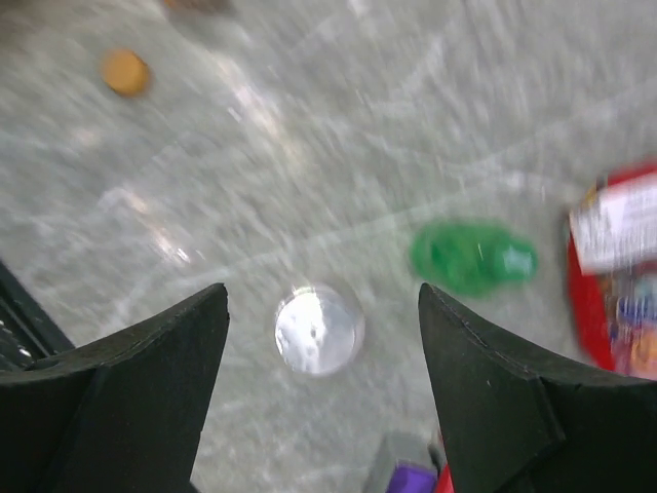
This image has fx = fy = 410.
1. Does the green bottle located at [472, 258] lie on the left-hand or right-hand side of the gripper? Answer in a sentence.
With the gripper as reference, the green bottle located at [472, 258] sits to the right.
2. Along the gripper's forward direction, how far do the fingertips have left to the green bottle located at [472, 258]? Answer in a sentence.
The forward distance from the fingertips along the approach axis to the green bottle located at [472, 258] is 162 millimetres.
